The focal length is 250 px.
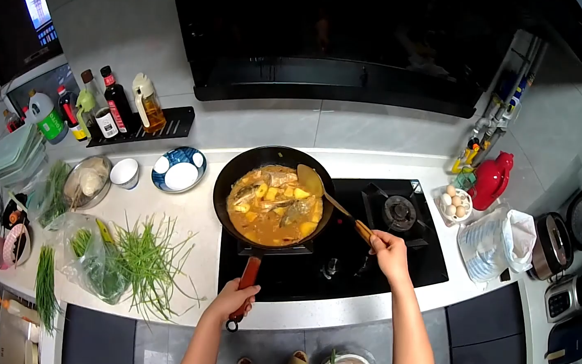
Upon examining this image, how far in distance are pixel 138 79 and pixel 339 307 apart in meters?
0.87

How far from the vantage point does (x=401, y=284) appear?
0.40 m

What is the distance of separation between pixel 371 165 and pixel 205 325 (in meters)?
0.81

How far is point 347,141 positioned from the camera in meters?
0.92

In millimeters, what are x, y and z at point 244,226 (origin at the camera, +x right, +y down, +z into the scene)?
(-127, 122, 672)

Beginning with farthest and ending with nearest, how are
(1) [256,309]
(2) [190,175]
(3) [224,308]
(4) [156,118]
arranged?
(2) [190,175], (4) [156,118], (1) [256,309], (3) [224,308]

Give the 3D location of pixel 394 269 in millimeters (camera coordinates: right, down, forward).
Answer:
(196, 158, 425)

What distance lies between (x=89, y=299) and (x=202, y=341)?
0.56m

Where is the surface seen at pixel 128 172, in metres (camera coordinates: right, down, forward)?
(-0.577, -0.043, 0.771)

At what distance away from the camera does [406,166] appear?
99.3 centimetres

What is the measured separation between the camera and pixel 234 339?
1180mm

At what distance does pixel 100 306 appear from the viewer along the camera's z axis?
0.55m

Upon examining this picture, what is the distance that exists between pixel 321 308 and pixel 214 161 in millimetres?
654

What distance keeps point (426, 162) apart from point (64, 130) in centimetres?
168.4

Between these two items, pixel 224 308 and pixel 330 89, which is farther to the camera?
pixel 330 89

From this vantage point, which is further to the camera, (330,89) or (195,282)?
(330,89)

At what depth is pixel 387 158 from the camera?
97.4cm

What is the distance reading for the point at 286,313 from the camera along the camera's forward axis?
0.63 m

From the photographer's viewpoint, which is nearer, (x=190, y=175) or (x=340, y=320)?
(x=340, y=320)

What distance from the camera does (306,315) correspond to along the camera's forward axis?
0.63m

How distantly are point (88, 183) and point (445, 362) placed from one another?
2.16m

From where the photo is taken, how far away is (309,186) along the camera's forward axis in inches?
29.78

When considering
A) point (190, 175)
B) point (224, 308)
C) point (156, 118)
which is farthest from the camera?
point (190, 175)
